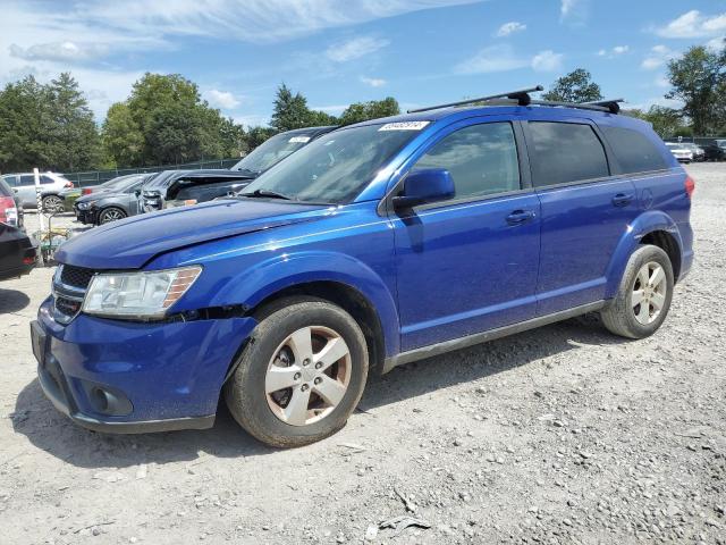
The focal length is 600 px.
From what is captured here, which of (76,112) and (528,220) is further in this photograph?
(76,112)

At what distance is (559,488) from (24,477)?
100.0 inches

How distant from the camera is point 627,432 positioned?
3273mm

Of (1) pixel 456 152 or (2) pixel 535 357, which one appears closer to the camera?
(1) pixel 456 152

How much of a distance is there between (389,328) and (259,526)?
4.14 ft

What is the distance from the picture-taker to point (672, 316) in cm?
542

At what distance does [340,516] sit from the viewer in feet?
8.42

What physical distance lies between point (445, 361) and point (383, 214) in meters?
1.53

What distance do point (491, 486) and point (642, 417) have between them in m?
1.23

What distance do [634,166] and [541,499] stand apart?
3.05 m

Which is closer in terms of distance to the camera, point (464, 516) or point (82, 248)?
point (464, 516)

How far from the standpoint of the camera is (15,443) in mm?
3275

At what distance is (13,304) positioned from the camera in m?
6.77

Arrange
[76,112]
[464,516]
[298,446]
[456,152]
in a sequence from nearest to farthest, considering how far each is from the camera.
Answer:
[464,516] → [298,446] → [456,152] → [76,112]

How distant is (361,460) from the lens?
3033mm

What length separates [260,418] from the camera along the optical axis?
9.74 ft

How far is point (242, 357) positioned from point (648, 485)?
196 cm

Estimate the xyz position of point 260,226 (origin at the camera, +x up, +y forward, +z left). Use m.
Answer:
(0.23, 3.07, 0.52)

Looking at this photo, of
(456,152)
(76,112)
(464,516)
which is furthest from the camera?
(76,112)

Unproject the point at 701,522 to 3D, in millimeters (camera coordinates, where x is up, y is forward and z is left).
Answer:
(-1019, 2457, -1380)

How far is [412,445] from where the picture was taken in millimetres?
3174

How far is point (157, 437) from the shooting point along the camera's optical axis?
129 inches

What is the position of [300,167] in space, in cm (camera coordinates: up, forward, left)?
(73, 417, 44)
